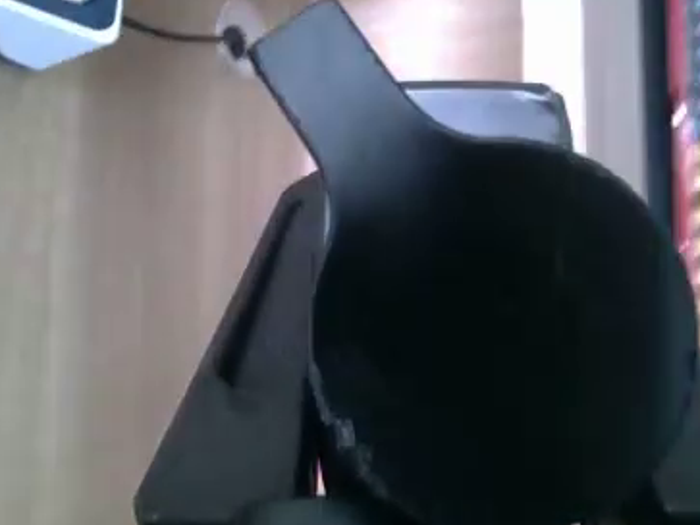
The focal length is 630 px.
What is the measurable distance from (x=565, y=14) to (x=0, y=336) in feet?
1.026

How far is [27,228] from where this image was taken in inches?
12.92

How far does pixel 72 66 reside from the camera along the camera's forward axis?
34.4cm

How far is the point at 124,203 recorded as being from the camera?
1.240 ft

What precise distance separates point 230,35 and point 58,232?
19.6 cm

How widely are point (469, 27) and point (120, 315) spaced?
32.5cm

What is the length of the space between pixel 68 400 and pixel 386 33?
1.174 feet

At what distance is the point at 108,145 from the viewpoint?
1.205 ft

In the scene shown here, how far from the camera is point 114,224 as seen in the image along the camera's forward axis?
0.372m

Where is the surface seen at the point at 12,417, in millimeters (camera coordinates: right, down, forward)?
(-170, 78, 327)

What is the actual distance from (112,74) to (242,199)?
0.428 ft

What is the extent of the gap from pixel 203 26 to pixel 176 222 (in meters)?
0.138

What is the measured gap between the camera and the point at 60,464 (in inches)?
13.81

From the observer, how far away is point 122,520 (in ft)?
1.271

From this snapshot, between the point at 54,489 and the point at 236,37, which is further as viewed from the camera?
the point at 236,37

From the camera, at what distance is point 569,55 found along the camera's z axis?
0.277 meters

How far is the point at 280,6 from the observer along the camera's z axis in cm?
50.4

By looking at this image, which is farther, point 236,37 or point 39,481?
point 236,37

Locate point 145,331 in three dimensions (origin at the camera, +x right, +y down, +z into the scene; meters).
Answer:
(-0.125, 0.042, 0.395)

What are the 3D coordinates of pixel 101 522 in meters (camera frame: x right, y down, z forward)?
(-0.143, 0.150, 0.376)
